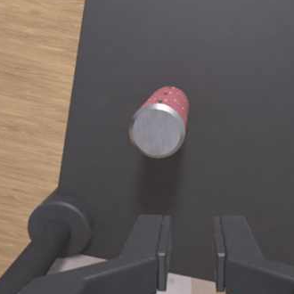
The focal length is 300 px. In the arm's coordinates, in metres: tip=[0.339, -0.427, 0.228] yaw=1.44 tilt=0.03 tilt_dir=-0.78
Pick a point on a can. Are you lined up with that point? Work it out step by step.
Can: at (160, 123)
Going straight down, the gripper lands at: (195, 95)
Error right in the picture ≈ -0.032 m
Error up in the picture ≈ -0.004 m
Picture right, in the arm's axes = (cos(yaw), sin(yaw)) = (cos(1.44), sin(1.44)) = (0.130, 0.991)
Picture up, in the arm's axes = (-sin(yaw), cos(yaw)) = (-0.991, 0.130)
Move = error right × picture right + error up × picture up = -0.032 × (0.130, 0.991) + (-0.004) × (-0.991, 0.130) = (0.000, -0.032) m
New position = tip + move = (0.339, -0.427) + (0.000, -0.032) = (0.339, -0.459) m
Length of the move = √(0.000² + (-0.032)²) = 0.032 m
Lined up (within 0.02 m)? 0.032 ≥ 0.02, so no
